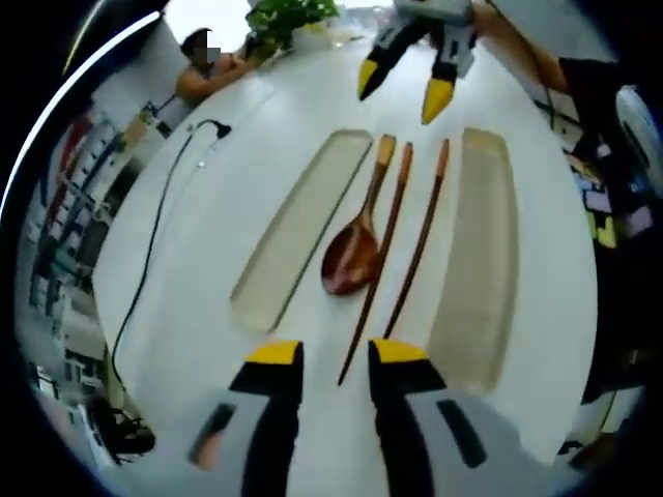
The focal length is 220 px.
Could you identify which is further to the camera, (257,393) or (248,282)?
(248,282)

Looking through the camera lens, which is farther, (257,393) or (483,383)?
(483,383)

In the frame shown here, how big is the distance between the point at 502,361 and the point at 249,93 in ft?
2.483

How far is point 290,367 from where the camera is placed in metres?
0.081

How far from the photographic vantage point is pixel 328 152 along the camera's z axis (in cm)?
23.6

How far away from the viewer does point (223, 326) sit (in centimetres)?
17.2

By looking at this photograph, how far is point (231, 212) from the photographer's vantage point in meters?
0.237

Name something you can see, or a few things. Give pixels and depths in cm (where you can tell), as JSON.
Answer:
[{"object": "potted plant", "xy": [290, 17]}, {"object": "wooden spoon", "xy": [354, 246], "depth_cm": 15.7}, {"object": "plug", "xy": [222, 129], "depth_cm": 34.9}]

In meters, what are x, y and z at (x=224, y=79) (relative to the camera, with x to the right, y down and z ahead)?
(-0.538, -0.796, 0.703)

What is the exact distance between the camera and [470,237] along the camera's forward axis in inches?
5.80

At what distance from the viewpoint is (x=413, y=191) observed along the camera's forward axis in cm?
18.1

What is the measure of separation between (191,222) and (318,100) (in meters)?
0.286

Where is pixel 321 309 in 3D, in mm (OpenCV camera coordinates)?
(-11, 48, 157)

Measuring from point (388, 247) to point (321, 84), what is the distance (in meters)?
0.394

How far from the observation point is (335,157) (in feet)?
0.749

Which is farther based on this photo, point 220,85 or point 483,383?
point 220,85

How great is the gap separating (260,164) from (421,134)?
20.7cm

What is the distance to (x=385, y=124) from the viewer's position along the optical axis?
0.773 feet
